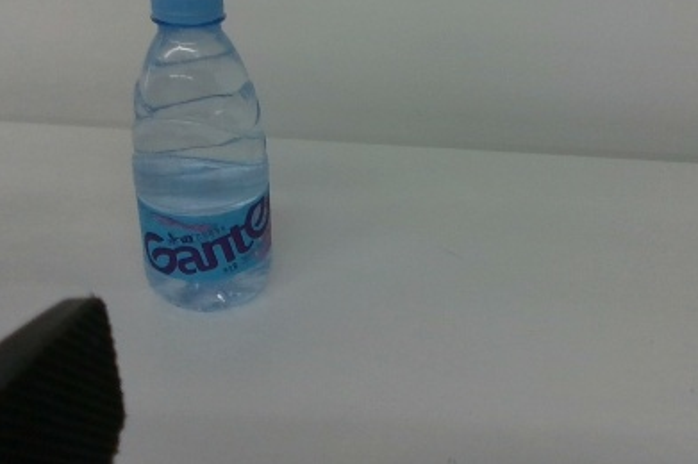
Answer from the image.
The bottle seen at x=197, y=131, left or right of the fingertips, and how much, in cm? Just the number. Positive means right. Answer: -10.2
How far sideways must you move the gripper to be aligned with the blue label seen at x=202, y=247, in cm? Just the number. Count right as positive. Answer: -10.4
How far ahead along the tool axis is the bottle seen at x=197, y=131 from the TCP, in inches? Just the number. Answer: 10.4
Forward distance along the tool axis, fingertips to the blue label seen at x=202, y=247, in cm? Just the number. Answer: 26.3
